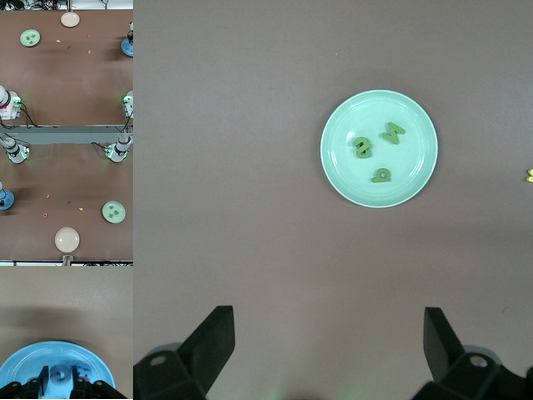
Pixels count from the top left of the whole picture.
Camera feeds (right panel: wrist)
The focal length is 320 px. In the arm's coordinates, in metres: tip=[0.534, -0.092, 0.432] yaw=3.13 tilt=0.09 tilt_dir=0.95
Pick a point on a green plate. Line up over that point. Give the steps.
Green plate: at (334, 167)
Where the gripper would land: (355, 200)
Offset right in the picture ≈ -0.038 m
Offset up in the picture ≈ 0.060 m
Picture right, in the arm's axes = (cos(yaw), sin(yaw)) = (cos(3.13), sin(3.13)) = (-1.000, 0.012)
Picture up, in the arm's axes = (-sin(yaw), cos(yaw)) = (-0.012, -1.000)
Move = offset right · picture right + offset up · picture up = -0.038 · (-1.000, 0.012) + 0.060 · (-0.012, -1.000) = (0.037, -0.060) m
Target = tip + move = (0.534, -0.092) + (0.037, -0.060) = (0.571, -0.152) m
Length of the move = √(0.037² + (-0.060)²) = 0.070 m
Lined up already (within 0.02 m)? 0.070 ≥ 0.02, so no
